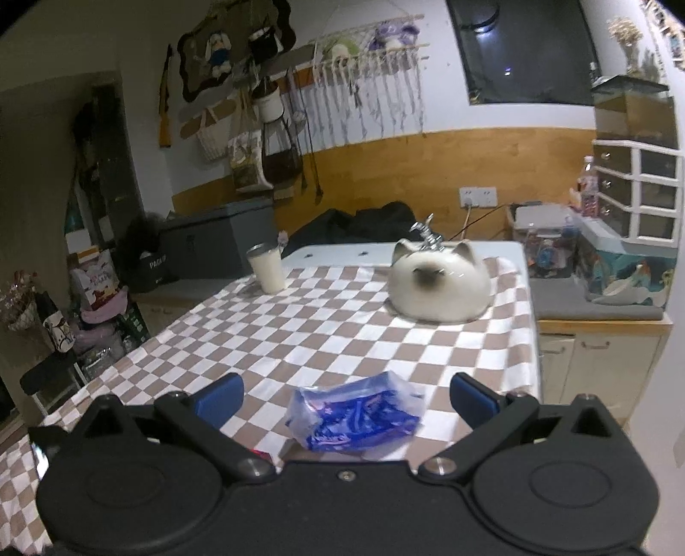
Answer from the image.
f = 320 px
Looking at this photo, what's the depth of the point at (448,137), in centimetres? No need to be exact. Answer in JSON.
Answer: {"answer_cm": 123}
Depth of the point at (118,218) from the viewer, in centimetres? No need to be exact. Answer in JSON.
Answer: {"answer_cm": 174}
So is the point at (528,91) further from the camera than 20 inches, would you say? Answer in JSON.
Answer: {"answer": true}
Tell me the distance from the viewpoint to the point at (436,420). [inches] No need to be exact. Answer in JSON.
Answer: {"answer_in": 12}
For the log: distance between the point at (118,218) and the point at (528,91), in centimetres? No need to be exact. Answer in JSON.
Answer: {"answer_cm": 252}
